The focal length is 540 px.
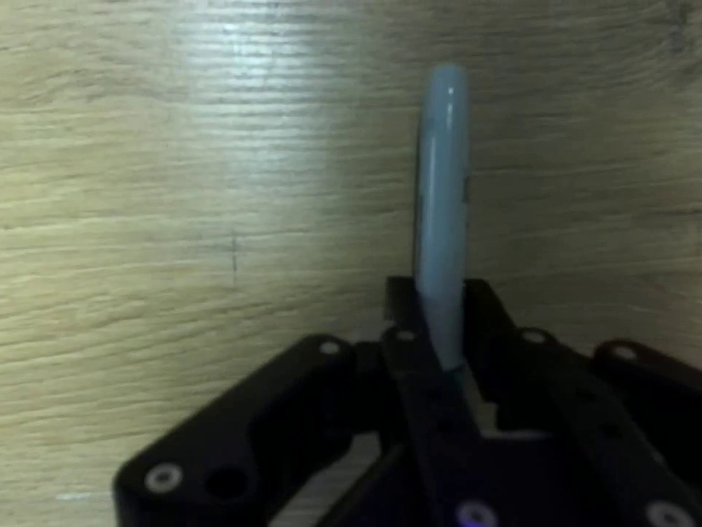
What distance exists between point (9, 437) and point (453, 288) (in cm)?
15.3

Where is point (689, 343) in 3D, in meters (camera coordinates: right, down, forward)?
(0.116, 0.027, 0.189)

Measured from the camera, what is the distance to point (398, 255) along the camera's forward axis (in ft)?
0.587

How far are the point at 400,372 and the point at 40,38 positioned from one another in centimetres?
15.2

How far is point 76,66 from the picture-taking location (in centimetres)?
16.6

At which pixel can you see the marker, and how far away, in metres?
(445,169), 0.156 metres

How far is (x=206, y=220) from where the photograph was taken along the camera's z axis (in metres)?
0.173

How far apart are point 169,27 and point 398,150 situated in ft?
0.270

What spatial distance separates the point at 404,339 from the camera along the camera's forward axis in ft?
0.424

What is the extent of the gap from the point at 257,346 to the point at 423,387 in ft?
0.288

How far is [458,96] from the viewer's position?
156 millimetres

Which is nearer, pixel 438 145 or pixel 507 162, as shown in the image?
pixel 438 145

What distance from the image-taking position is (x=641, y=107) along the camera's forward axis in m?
0.180

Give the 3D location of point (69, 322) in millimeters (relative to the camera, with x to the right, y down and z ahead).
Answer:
(-93, 19, 173)

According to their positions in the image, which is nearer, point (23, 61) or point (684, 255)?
point (23, 61)

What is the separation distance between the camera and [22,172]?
168 millimetres

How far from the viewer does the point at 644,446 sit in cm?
8.8
